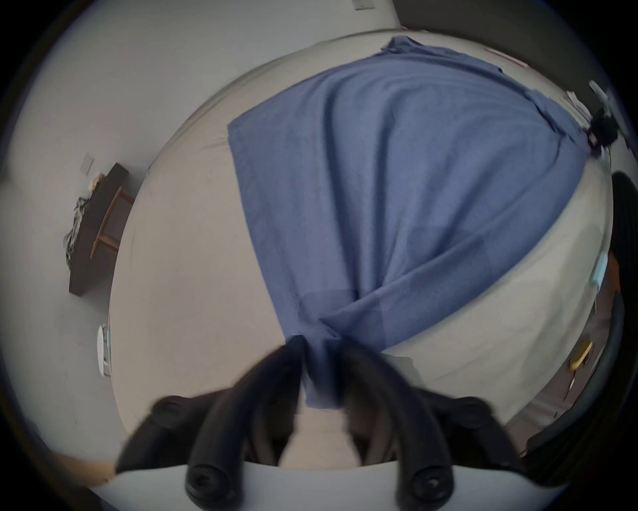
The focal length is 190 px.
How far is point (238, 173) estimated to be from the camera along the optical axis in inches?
8.52

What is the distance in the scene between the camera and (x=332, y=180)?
14.5 centimetres

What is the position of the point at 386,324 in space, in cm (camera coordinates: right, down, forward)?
(3.8, 3.8, 9.8)

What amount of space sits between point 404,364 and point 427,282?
0.05 metres

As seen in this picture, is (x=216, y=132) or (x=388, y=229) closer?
(x=388, y=229)

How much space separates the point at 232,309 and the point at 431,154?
20.9cm

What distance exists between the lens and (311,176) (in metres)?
0.16

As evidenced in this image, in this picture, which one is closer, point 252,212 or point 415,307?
point 415,307

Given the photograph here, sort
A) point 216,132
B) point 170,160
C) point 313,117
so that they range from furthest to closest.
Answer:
point 170,160 > point 216,132 > point 313,117

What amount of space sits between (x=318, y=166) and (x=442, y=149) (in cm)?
11.1

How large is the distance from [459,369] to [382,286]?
7.1cm

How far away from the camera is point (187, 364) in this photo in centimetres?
14.1

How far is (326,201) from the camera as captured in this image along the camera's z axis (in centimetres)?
13.8

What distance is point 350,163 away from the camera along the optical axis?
0.15m

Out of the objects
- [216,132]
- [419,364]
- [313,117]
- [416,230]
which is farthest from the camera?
[216,132]

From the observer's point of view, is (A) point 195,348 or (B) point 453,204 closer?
(B) point 453,204

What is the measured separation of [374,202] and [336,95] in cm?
22.6

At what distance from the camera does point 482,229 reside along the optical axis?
3.63 inches

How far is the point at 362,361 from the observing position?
0.246ft

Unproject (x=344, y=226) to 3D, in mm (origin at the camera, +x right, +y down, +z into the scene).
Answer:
(17, -20, 128)

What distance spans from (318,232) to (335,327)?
0.07 m

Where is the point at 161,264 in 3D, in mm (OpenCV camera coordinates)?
(-238, 12, 221)

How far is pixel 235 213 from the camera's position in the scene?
185 millimetres
